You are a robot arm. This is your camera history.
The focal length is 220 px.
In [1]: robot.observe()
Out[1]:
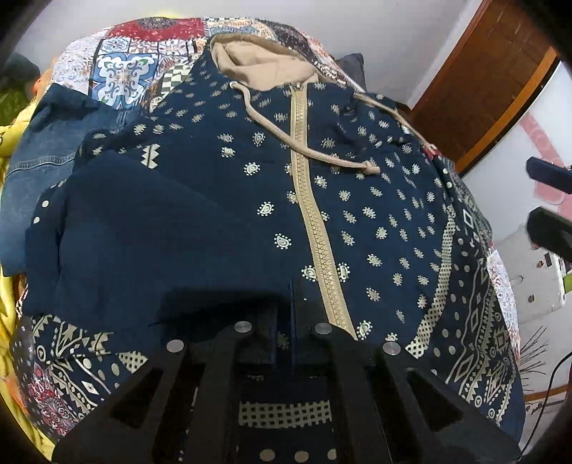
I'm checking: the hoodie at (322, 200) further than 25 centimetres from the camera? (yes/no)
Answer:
no
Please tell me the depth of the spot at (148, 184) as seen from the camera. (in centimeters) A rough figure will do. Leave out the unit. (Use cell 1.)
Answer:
11
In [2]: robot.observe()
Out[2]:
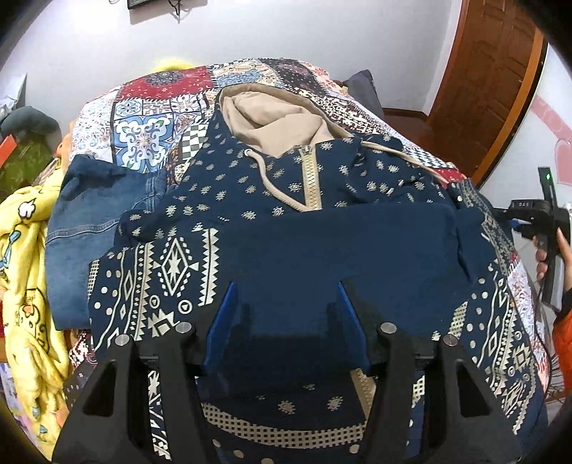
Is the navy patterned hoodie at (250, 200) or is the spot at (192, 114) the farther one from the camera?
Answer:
spot at (192, 114)
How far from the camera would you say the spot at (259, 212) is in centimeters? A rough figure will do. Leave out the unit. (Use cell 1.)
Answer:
14
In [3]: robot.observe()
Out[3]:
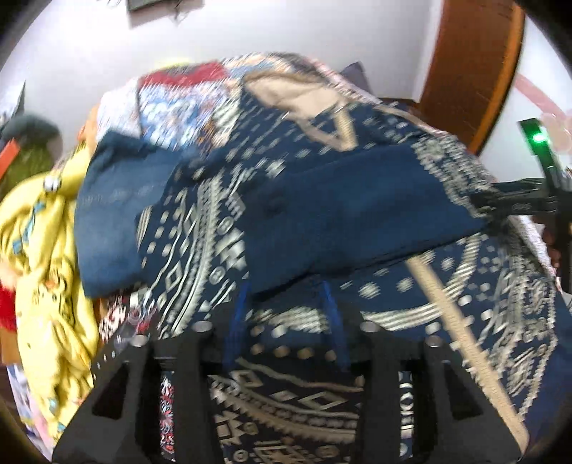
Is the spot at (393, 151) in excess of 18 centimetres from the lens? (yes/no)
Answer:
yes
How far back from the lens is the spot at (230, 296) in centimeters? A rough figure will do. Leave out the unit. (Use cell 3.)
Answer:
16
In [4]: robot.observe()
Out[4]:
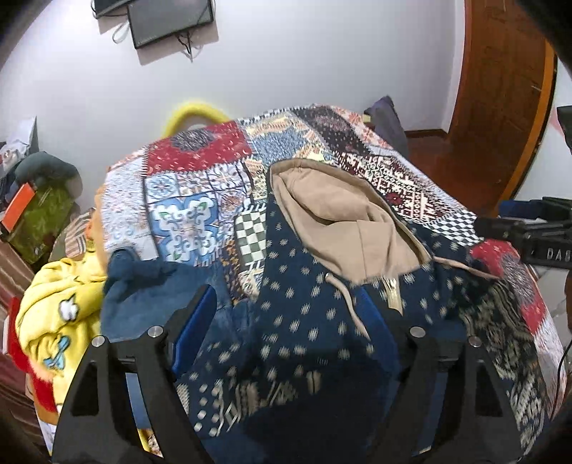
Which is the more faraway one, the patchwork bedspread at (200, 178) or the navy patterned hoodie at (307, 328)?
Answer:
patchwork bedspread
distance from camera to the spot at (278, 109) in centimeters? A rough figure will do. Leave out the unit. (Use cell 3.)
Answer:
28
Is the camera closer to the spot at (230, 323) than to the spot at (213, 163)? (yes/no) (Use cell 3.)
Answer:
yes
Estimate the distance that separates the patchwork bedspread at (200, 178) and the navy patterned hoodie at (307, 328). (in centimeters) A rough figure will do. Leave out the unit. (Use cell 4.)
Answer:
34
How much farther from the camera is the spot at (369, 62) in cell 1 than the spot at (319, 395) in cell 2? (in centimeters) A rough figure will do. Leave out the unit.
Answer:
108
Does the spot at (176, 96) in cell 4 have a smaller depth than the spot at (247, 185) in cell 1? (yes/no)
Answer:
no
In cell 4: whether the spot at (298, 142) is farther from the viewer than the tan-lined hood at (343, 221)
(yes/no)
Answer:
yes
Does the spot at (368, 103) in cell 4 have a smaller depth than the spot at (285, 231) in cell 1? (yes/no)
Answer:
no
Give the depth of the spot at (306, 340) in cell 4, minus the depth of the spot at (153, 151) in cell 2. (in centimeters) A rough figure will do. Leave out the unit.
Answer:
-14
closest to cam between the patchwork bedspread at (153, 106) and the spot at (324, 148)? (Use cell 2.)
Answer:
spot at (324, 148)
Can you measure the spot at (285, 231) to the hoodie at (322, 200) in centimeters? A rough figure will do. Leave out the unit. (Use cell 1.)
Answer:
4
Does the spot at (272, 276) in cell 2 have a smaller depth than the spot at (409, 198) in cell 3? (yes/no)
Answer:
yes
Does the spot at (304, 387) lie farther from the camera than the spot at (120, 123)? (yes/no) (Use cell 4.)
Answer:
no
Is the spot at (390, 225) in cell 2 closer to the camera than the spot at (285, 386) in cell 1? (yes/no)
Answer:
no
